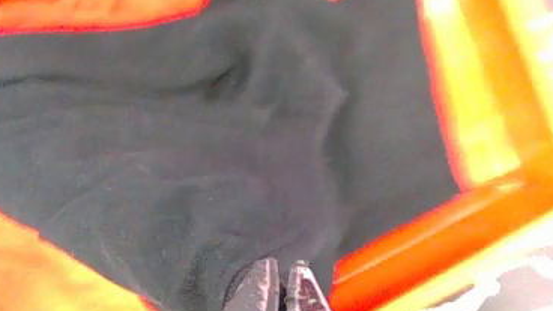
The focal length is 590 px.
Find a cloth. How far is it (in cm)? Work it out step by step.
Position in the image: (263, 125)
Endpoints: (9, 216), (422, 52)
Apparent span = √((422 - 9)² + (216 - 52)²) = 444 px
True span ≈ 31.3 cm
Depth = focal length × true span / apparent span = 590 × 31.3 / 444 = 41.6 cm
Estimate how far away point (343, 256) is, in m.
0.435
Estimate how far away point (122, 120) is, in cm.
37.6
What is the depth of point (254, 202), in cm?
38.9
